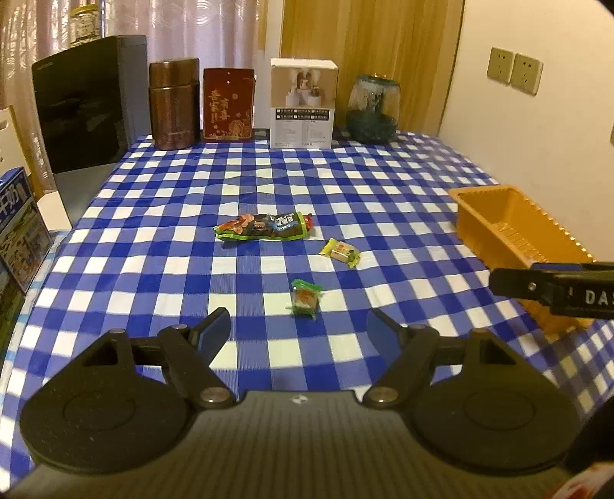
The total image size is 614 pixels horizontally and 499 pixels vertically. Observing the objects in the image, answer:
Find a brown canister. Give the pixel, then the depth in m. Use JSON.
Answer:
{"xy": [175, 104], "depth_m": 0.485}

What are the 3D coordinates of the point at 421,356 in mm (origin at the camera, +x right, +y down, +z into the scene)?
(37, 34, 75)

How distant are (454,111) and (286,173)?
1.871 ft

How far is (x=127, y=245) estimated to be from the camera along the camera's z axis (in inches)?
12.16

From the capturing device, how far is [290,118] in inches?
20.97

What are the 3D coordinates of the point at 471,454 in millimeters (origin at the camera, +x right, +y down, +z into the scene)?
(33, 40, 35)

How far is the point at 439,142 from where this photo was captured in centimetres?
72.8

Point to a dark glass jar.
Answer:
(373, 109)

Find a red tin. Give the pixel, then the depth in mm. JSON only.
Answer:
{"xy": [228, 104], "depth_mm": 522}

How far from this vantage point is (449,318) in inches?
10.45

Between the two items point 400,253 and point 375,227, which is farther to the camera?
point 375,227

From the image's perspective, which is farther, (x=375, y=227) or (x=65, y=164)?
(x=65, y=164)

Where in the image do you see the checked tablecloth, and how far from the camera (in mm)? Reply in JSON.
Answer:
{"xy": [269, 184], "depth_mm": 450}

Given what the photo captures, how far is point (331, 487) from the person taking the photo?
1.37 inches

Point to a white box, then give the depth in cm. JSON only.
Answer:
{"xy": [303, 104], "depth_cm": 51.6}

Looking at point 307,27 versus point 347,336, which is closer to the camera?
point 347,336

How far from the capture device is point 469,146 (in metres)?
0.649

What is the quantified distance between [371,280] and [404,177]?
29.2 centimetres

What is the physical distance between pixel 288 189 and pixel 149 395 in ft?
1.340

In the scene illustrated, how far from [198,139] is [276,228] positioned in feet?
1.173

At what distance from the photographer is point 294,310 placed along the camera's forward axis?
262 millimetres

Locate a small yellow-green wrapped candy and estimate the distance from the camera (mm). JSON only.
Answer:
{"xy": [342, 253], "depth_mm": 323}

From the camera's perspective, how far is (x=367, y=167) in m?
0.528
